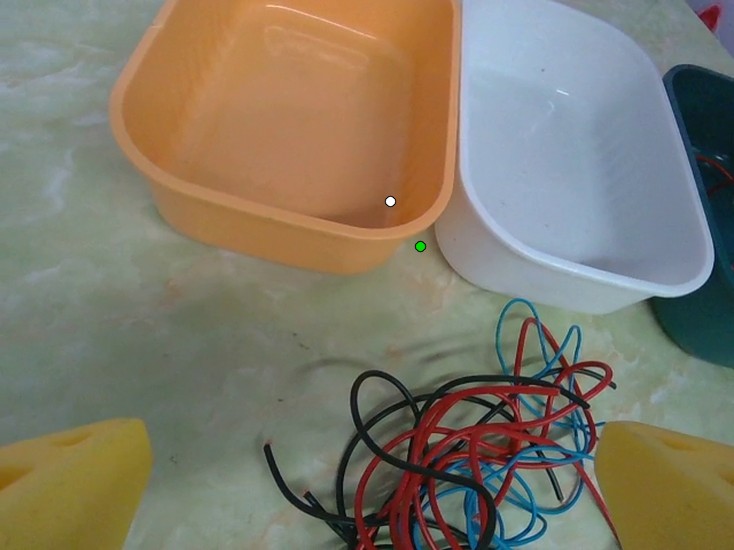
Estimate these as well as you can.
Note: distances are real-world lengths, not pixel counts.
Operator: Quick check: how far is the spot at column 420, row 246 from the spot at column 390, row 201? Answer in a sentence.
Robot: The straight-line distance between the spot at column 420, row 246 and the spot at column 390, row 201 is 35 mm.
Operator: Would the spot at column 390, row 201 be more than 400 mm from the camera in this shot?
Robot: no
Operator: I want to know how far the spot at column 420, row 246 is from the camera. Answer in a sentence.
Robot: From the lens, the spot at column 420, row 246 is about 286 mm away.
